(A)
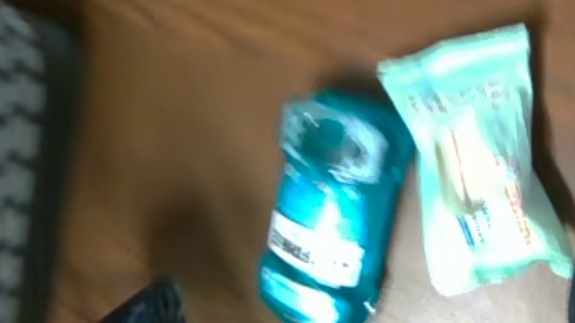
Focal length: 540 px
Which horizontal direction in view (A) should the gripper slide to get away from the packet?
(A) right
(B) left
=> (B) left
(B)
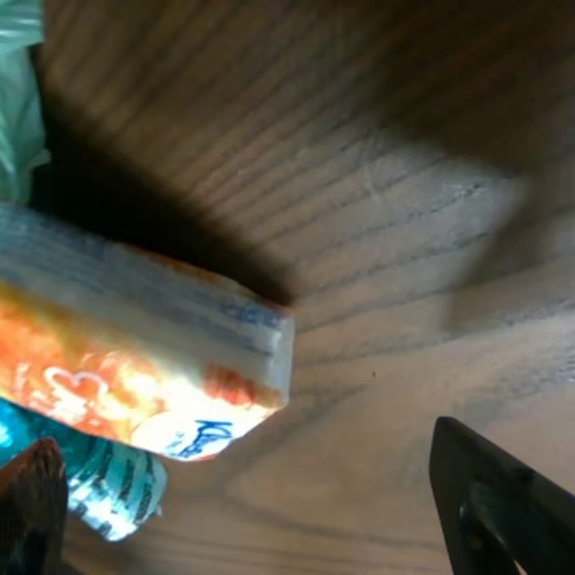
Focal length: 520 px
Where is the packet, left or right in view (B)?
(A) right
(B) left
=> (B) left
